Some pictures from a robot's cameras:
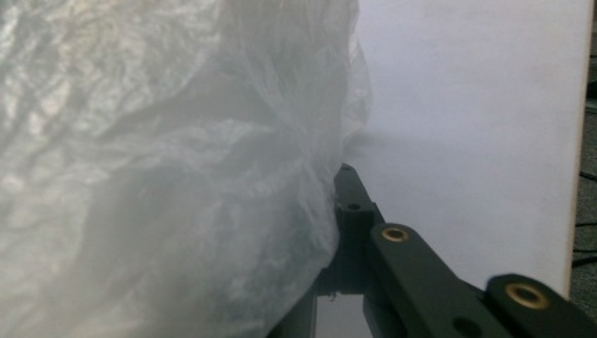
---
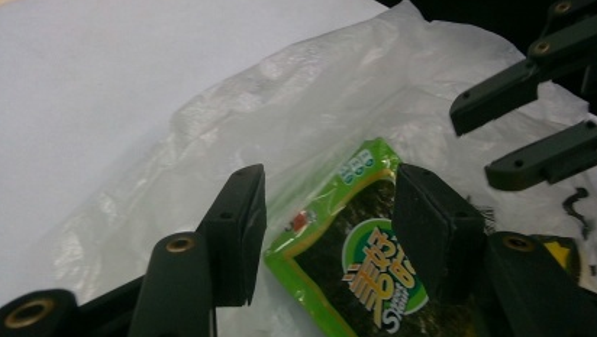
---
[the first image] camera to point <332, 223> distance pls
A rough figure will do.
About 8 cm.

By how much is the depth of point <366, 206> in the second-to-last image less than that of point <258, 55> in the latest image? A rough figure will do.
18 cm.

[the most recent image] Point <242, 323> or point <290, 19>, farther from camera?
Point <290, 19>.

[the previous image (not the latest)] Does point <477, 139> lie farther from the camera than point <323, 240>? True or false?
True.

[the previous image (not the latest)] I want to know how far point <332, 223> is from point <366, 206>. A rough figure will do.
About 1 cm.

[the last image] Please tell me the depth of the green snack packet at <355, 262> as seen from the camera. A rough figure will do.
About 16 cm.

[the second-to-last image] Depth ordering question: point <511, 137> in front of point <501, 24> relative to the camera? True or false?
True.

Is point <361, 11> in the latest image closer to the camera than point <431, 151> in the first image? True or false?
False.

